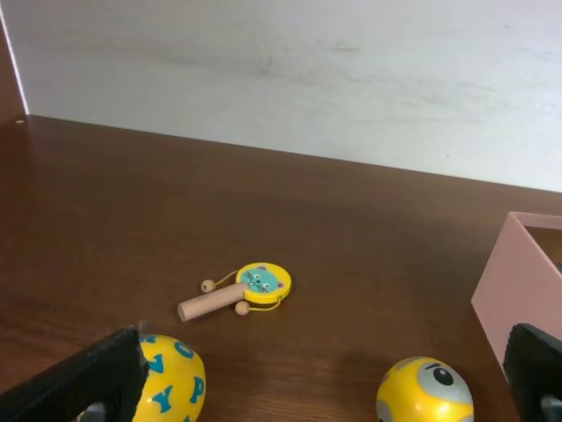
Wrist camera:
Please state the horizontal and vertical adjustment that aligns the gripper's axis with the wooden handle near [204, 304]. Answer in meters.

To center the wooden handle near [204, 304] on the tool axis, the gripper moves 0.100 meters to the left and 0.128 meters down.

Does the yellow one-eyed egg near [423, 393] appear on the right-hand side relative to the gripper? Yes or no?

yes

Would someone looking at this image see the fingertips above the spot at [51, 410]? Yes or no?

Yes.

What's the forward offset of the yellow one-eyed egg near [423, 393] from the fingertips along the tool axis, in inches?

3.1 inches ahead.

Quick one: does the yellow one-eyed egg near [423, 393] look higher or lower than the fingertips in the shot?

In the shot, the yellow one-eyed egg near [423, 393] appears lower than the fingertips.

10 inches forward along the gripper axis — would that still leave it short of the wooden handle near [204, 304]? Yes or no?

no

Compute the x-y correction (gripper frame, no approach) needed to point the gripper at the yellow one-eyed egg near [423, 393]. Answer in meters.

It's 0.054 meters to the right and 0.115 meters down.

